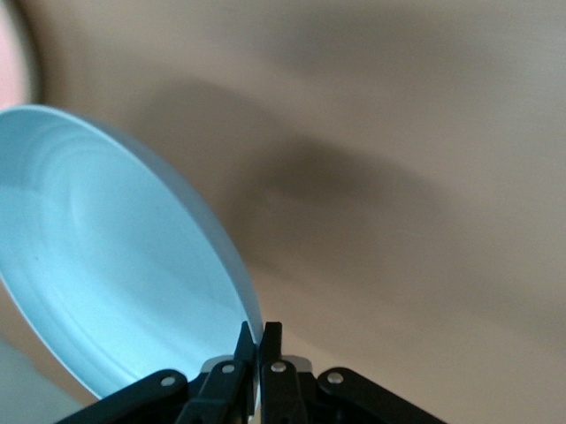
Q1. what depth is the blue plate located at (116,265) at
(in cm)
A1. 20.2 centimetres

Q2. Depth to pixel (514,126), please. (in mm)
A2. 201 millimetres

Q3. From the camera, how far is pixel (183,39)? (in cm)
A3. 26.6 centimetres

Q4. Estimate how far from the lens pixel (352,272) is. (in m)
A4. 0.293 metres

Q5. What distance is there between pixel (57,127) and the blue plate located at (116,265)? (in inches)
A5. 3.3 inches

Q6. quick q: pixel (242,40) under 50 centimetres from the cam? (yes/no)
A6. yes

